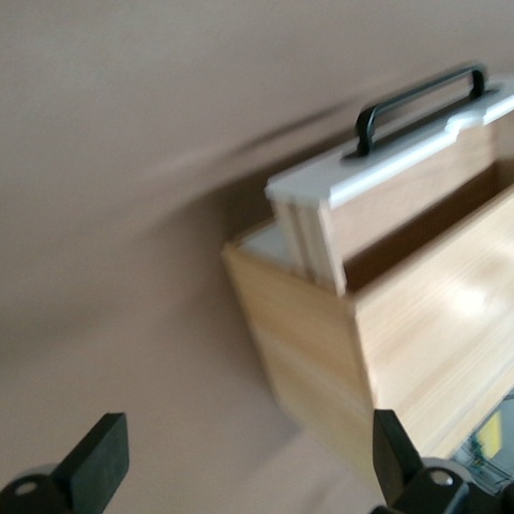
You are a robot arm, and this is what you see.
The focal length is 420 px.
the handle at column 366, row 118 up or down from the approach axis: up
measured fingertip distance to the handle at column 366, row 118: 25.5 centimeters
